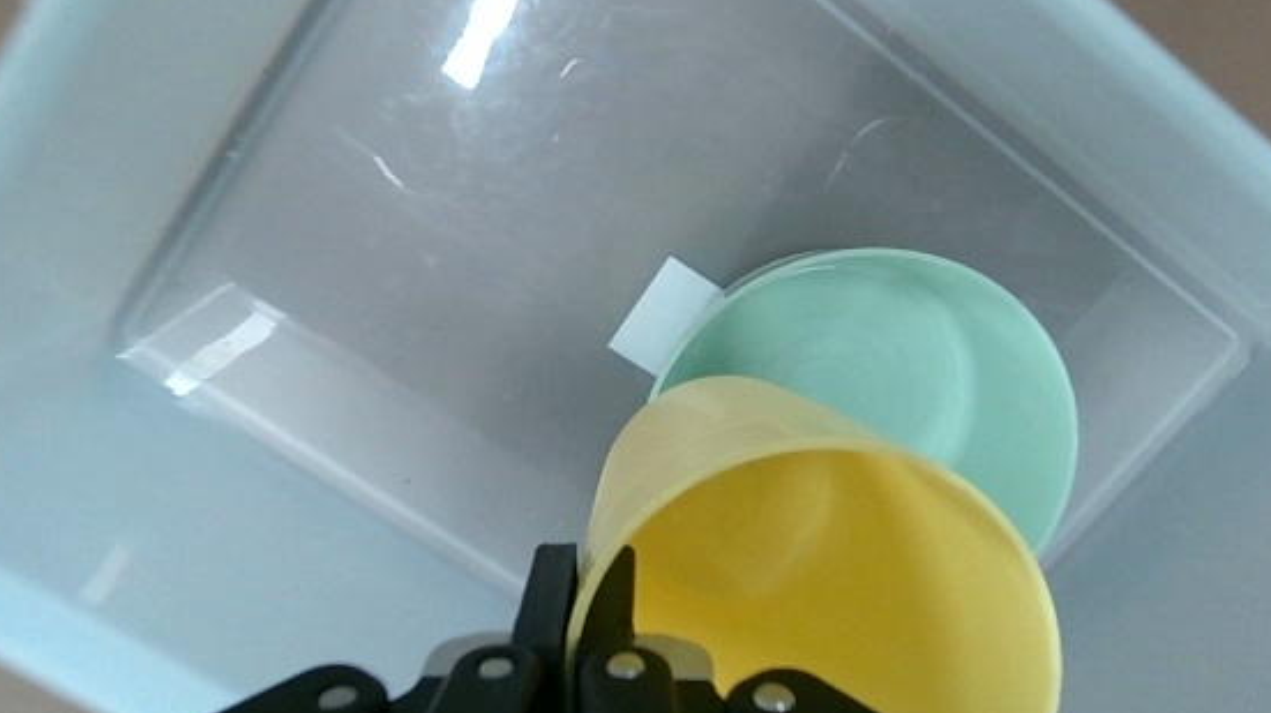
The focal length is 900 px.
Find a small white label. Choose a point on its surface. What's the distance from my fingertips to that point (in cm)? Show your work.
Where the fingertips would meet: at (583, 597), depth ≈ 16.4 cm
Small white label: at (665, 317), depth ≈ 28.1 cm
Forward = object depth − fingertip depth = 28.1 − 16.4 = 11.7 cm
Right of the fingertips ≈ 1.9 cm
Down from the fingertips ≈ -4.4 cm
Distance = √(forward² + right² + down²) = √(11.7² + 1.9² + (-4.4)²) = 12.6 cm
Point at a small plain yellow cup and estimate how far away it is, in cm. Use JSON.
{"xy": [840, 596], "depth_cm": 20.1}
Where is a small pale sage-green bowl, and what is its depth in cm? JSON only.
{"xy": [912, 377], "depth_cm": 28.4}
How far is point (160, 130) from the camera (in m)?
0.260
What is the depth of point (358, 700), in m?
0.109
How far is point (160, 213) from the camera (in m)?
0.270
